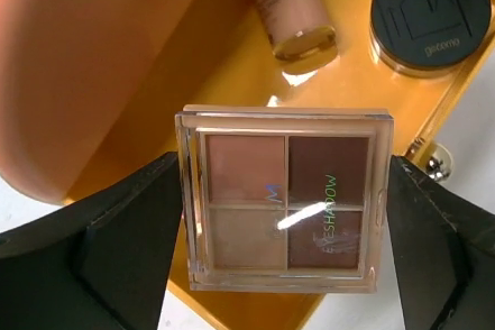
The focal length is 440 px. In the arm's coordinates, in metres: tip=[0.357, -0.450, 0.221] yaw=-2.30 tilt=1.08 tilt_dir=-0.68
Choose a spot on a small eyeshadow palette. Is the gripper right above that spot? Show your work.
Small eyeshadow palette: pixel (284, 184)
Going straight down, the gripper lands at: (284, 164)
Error right in the picture: about 0.001 m
Error up in the picture: about -0.007 m
Picture right, in the arm's axes = (cos(yaw), sin(yaw)) = (cos(-2.30), sin(-2.30)) = (-0.666, -0.746)
Picture up, in the arm's axes = (-sin(yaw), cos(yaw)) = (0.746, -0.666)
Move = error right * picture right + error up * picture up = 0.001 * (-0.666, -0.746) + (-0.007) * (0.746, -0.666) = (-0.006, 0.004) m
New position = tip + move = (0.357, -0.450) + (-0.006, 0.004) = (0.351, -0.446) m
Distance to move = sqrt((-0.006)^2 + 0.004^2) = 0.007 m
Lined up (within 0.02 m)? 0.007 < 0.02, so yes
